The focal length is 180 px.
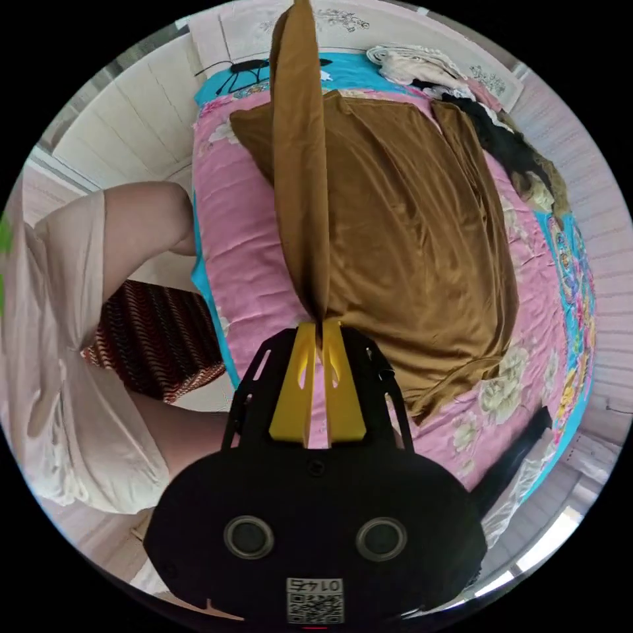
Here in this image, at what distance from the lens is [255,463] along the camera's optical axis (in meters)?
0.045

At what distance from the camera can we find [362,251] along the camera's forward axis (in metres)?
0.249

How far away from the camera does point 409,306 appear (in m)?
0.255

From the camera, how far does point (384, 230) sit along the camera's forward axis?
0.246 m

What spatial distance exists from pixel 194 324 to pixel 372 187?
737 mm

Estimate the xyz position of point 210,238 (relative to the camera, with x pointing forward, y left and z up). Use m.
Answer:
(0.276, 0.188, 0.151)

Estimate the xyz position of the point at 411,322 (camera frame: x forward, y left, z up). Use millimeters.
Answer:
(256, -145, 2)

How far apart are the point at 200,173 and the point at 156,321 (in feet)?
1.397

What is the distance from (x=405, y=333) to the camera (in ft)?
0.842

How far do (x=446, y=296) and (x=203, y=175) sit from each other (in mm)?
526

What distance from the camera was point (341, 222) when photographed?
245mm

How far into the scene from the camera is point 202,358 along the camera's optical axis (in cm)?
59.1

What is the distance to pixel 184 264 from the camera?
91.4 cm

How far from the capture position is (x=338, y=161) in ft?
0.780

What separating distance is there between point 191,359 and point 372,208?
0.651 metres

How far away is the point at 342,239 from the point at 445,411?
0.346m

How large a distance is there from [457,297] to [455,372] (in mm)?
131

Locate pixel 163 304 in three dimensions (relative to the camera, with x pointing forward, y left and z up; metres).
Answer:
(0.502, 0.523, 0.066)
